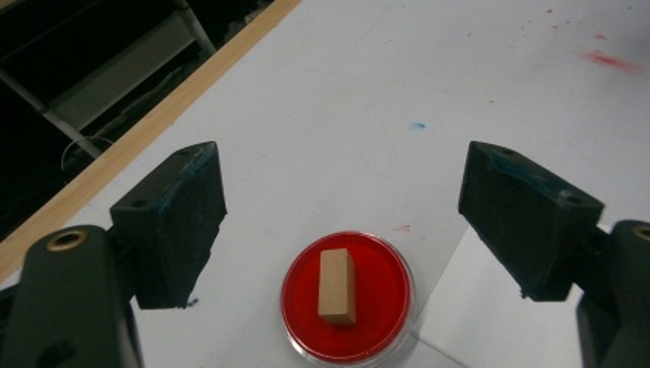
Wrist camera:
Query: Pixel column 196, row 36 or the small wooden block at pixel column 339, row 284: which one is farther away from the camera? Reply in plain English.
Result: Of the two, pixel column 196, row 36 and the small wooden block at pixel column 339, row 284, the farther is pixel column 196, row 36.
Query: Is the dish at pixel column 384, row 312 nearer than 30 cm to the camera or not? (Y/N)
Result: Y.
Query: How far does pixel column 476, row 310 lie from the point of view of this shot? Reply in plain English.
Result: Relative to the camera, pixel column 476, row 310 sits at a depth of 18 cm.
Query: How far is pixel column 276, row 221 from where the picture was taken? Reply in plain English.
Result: Seen from the camera, pixel column 276, row 221 lies at a depth of 25 cm.
